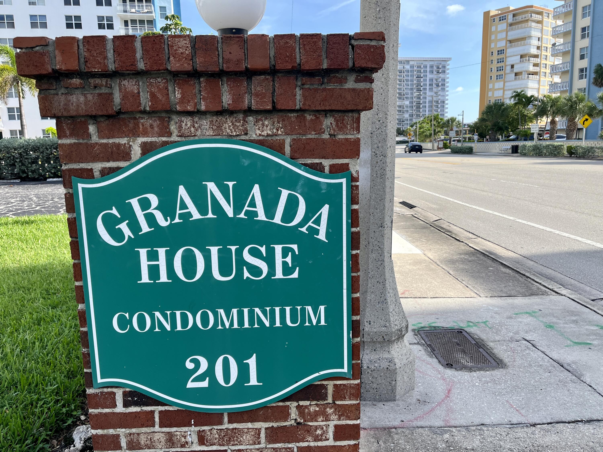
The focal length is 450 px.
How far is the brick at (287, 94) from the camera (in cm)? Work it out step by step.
Opposite edges: (286, 75), (285, 109)
Real span ≈ 10.0 cm
Span in the image = sqrt((286 - 285)^2 + (109 - 75)^2) = 34 px
Distance from the camera = focal length * real span / span in the image = 450 * 10.0 / 34 = 132.4 cm
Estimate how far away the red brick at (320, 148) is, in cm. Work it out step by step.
Opposite edges: (290, 148), (360, 147)
Real span ≈ 20.8 cm
Span in the image = sqrt((360 - 290)^2 + (148 - 147)^2) = 70 px
Distance from the camera = focal length * real span / span in the image = 450 * 20.8 / 70 = 133.7 cm
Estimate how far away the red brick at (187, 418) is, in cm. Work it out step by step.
Opposite edges: (158, 418), (223, 416)
Real span ≈ 20.9 cm
Span in the image = sqrt((223 - 158)^2 + (418 - 416)^2) = 65 px
Distance from the camera = focal length * real span / span in the image = 450 * 20.9 / 65 = 144.7 cm
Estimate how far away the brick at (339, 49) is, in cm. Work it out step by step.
Opposite edges: (337, 33), (337, 69)
Real span ≈ 10.2 cm
Span in the image = 69 - 33 = 36 px
Distance from the camera = focal length * real span / span in the image = 450 * 10.2 / 36 = 127.5 cm
